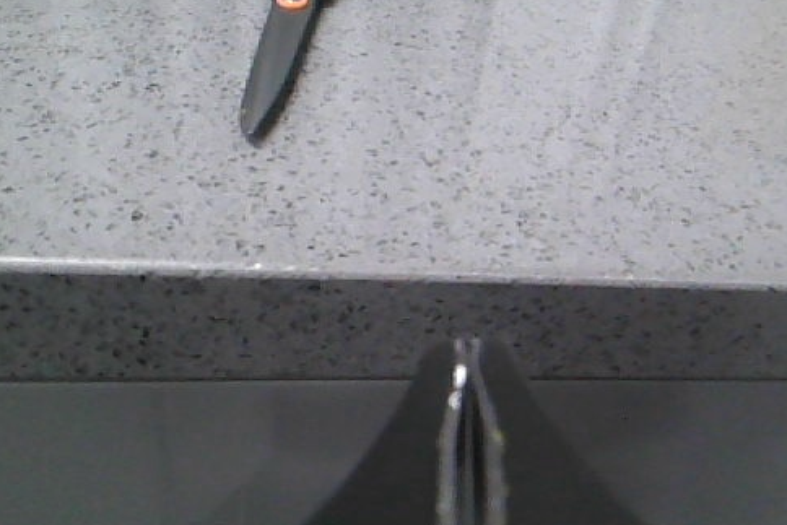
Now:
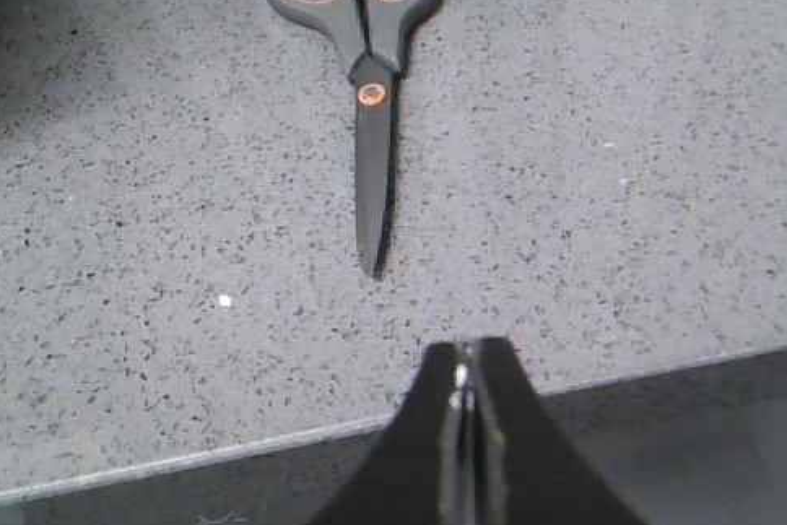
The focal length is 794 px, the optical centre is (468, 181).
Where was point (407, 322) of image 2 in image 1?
[280, 187]
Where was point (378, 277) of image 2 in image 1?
[255, 144]
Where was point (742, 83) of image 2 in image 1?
[668, 82]
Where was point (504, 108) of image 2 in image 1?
[429, 49]
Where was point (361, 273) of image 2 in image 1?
[237, 138]
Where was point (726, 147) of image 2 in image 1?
[648, 122]
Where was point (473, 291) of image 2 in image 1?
[364, 177]
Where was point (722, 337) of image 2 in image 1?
[630, 262]
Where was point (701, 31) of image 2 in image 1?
[633, 40]
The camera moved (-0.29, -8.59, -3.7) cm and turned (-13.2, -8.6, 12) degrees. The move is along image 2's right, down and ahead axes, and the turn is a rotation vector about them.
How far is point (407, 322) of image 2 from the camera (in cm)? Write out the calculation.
Match in image 1: (280, 187)
Lens distortion: small
With the camera's turn undone = (280, 187) rotated by (13.2, 8.6, -12) degrees = (386, 31)
Parallax in y = 31 - 322 = -291 px
Pixels from centre = 31 - 181 = -150 px
Depth = (focal length * move down - pixels from centre * move ahead) / parallax = (794 * (-8.59) - (-150) * (-3.7)) / (-291) = (-6820.46 - 555) / (-291) = -7375.46 / (-291) = 25.3 cm
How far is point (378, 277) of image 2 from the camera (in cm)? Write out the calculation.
Match in image 1: (255, 144)
Lens distortion: small
With the camera's turn undone = (255, 144) rotated by (13.2, 8.6, -12) degrees = (351, -6)
Parallax in y = -6 - 277 = -283 px
Pixels from centre = -6 - 181 = -187 px
Depth = (focal length * move down - pixels from centre * move ahead) / parallax = (794 * (-8.59) - (-187) * (-3.7)) / (-283) = (-6820.46 - 691.9) / (-283) = -7512.36 / (-283) = 26.5 cm
